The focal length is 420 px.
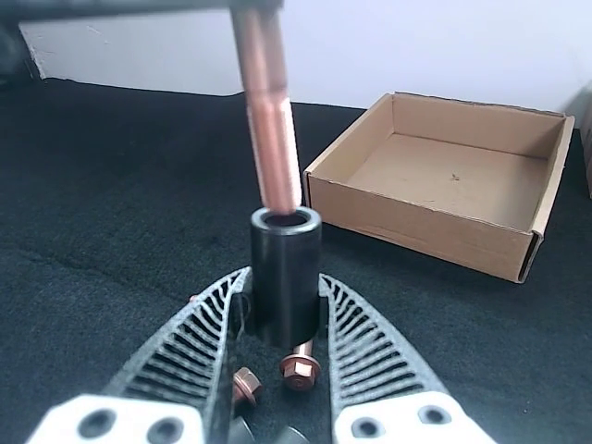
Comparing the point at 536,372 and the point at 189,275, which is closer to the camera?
the point at 536,372

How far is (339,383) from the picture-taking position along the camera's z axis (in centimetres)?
8.9

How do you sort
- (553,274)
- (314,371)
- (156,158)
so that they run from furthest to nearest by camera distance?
(156,158)
(553,274)
(314,371)

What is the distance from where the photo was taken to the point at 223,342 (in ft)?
0.322

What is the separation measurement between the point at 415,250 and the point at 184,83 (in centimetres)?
40.0

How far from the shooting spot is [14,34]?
0.609 metres

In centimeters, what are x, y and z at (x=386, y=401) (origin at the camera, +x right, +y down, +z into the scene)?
(1.8, 3.6, 8.2)

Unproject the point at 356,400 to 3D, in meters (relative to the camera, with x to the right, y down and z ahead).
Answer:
(0.013, 0.037, 0.084)

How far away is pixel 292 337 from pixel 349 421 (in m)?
0.044

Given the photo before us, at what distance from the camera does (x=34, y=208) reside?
0.379 meters

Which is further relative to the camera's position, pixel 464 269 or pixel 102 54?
pixel 102 54

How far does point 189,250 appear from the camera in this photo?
0.314 metres

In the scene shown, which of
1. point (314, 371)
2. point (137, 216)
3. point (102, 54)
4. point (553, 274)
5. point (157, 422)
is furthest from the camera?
point (102, 54)

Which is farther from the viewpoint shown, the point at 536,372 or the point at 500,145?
the point at 500,145

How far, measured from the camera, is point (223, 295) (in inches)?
4.63

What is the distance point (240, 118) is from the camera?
1.582ft

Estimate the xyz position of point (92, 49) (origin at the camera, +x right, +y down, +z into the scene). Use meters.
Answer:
(-0.274, -0.228, 0.578)

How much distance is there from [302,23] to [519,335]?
0.355 m

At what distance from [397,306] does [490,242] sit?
2.68 inches

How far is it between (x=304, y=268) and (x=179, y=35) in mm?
480

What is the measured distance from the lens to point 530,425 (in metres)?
0.200

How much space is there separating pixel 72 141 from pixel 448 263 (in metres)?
0.425

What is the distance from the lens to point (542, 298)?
0.255 meters
